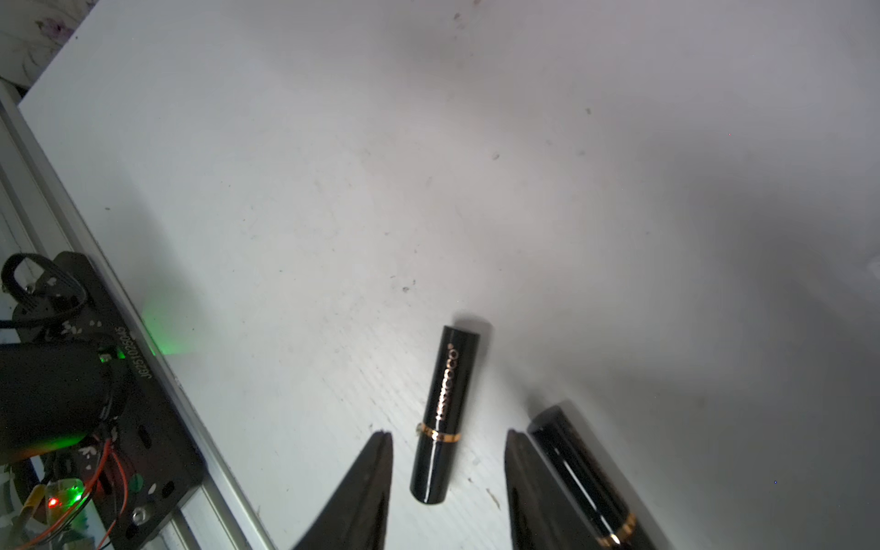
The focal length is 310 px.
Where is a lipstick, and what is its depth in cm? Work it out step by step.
Position in the image: (441, 422)
Edge pixels: (425, 412), (460, 421)
Size in pixels = √((460 - 425)² + (421 - 412)²) = 36 px
Actual size ≈ 1.8 cm
Distance = focal length × actual size / size in pixels = 310 × 1.8 / 36 = 15.5 cm
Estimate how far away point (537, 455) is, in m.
0.083
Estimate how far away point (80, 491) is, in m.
0.191
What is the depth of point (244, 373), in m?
0.199
